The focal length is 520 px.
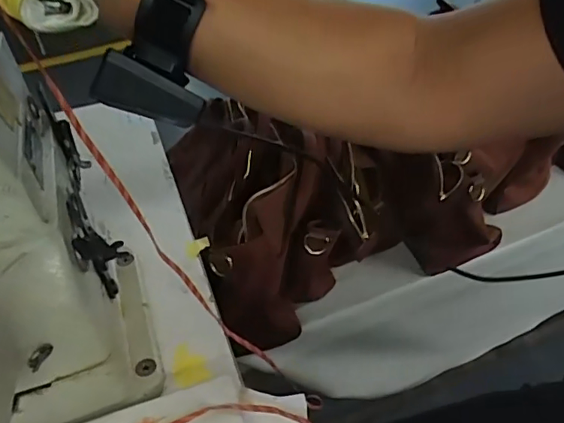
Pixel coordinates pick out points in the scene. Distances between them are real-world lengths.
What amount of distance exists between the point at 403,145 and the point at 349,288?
386 mm

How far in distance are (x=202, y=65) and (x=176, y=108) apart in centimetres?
3.4

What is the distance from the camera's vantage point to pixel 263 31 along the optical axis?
0.336m

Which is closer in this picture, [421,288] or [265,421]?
[265,421]

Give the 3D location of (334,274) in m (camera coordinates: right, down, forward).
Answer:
(0.075, 0.089, 0.728)

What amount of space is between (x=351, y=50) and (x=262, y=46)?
5.8 centimetres

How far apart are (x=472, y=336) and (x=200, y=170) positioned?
53.8 cm

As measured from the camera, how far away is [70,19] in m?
0.241

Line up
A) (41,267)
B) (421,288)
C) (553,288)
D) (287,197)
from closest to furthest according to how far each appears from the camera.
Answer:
(41,267) → (287,197) → (421,288) → (553,288)

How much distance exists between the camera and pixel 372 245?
62.3 cm

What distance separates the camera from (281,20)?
33.7cm

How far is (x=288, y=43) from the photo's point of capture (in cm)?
34.0

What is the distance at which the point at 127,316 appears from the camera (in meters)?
0.430

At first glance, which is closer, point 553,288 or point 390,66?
point 390,66

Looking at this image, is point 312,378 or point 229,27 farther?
point 312,378

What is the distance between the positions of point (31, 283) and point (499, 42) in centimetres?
29.9

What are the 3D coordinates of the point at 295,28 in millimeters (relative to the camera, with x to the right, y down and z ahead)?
(9, -118, 340)

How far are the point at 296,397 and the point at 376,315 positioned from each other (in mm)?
348

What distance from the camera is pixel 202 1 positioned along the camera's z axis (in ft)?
1.084

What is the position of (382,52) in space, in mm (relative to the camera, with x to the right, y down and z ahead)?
(65, -101, 333)

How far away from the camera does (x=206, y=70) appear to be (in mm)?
350

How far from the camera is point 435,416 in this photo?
485 millimetres

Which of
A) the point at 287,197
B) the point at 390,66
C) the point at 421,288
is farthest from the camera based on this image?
the point at 421,288
